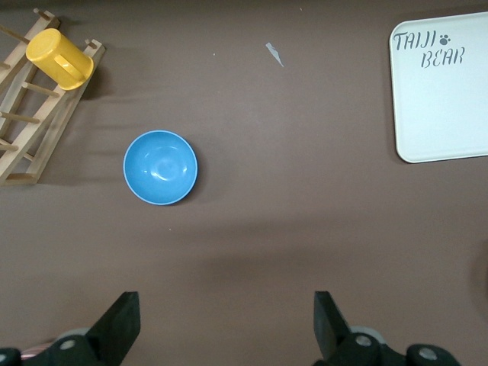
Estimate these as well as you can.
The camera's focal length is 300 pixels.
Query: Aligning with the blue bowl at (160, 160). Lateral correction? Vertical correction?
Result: left 15.5cm; up 7.6cm
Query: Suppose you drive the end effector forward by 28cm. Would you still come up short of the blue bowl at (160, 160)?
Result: yes
